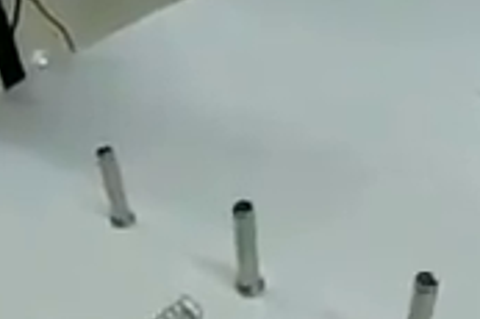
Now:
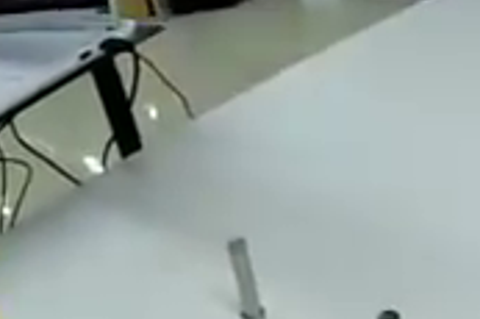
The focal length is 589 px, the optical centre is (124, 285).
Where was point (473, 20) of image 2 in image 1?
out of view
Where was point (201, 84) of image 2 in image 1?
[86, 23]
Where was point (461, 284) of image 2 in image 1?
[322, 190]
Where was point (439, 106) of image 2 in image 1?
[313, 39]
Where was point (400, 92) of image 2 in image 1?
[277, 26]
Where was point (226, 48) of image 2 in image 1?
out of view
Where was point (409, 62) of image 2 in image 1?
[288, 0]
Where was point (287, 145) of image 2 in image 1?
[162, 73]
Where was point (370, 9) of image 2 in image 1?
out of view
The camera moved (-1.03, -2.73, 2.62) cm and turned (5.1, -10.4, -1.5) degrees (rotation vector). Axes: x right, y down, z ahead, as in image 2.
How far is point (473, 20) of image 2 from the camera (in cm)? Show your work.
In image 1: out of view, so can't triangulate
Depth by eye: about 73.5 cm
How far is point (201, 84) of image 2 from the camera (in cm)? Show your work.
In image 1: (86, 23)
Lens distortion: too large to triangulate
Depth by eye: about 311.8 cm
